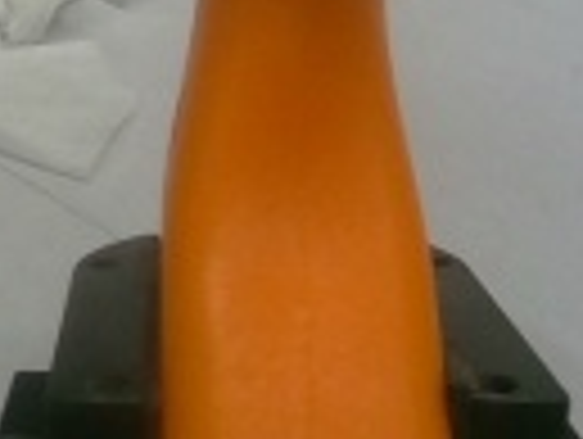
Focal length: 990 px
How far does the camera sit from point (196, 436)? 76 millimeters
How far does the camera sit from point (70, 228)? 215 millimeters
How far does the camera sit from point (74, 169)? 225 millimeters
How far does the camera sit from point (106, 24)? 252 millimeters
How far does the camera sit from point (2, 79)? 241 millimeters
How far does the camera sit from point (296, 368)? 79 millimeters
